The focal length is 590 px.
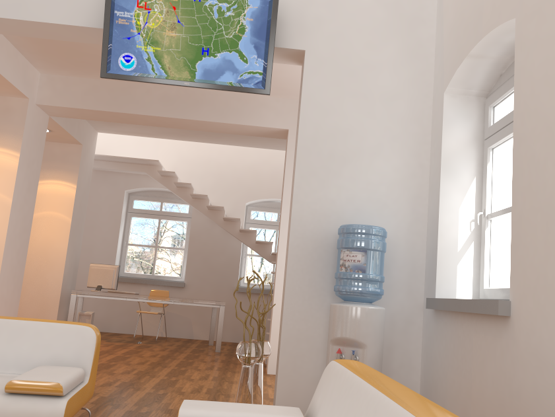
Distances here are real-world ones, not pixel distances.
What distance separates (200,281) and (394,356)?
22.2 feet

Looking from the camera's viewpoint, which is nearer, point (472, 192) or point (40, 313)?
point (472, 192)

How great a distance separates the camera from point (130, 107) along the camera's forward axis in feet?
24.1

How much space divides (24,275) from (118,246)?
2.27 meters

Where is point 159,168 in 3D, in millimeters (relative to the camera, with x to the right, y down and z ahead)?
(-2119, -713, 10563)

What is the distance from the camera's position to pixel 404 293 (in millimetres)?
4694

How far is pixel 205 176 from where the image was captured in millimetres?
11258

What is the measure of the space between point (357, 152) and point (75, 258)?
6222mm

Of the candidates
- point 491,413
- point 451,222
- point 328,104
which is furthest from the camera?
point 328,104

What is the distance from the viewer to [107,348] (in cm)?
822

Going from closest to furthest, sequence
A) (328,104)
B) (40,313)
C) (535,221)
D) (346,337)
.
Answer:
(535,221), (346,337), (328,104), (40,313)

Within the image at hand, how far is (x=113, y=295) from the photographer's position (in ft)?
28.5

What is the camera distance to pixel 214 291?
10957 millimetres

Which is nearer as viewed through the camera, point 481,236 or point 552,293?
point 552,293

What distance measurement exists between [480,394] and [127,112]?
5473 millimetres

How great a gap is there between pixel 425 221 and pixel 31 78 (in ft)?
16.6

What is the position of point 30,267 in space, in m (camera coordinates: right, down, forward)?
(-3.75, 0.89, 9.01)

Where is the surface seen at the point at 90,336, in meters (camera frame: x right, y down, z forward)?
(-1.10, 0.75, 3.49)

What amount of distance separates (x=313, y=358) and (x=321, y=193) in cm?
131

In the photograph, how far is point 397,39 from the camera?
197 inches

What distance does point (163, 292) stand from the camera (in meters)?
10.4

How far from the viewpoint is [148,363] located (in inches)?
276

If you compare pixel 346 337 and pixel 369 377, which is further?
pixel 346 337
